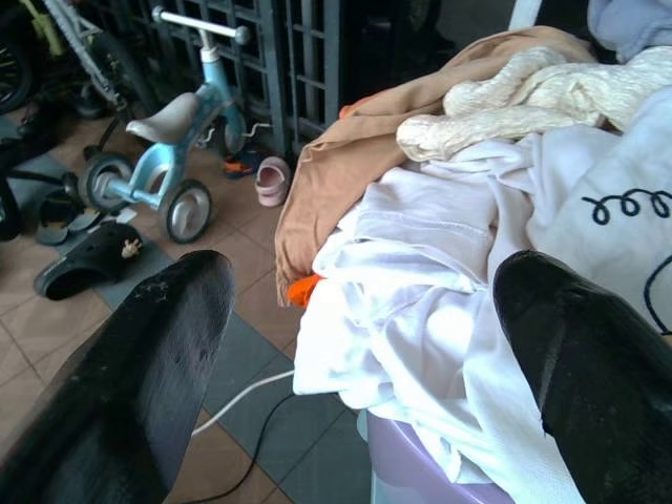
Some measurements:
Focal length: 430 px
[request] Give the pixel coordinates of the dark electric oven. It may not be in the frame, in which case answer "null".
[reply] null
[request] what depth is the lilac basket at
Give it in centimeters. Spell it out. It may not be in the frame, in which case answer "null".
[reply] twenty-four centimetres
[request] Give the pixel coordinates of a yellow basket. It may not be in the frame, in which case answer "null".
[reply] null
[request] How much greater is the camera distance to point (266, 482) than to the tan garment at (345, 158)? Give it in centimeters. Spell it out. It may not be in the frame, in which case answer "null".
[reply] forty-five centimetres
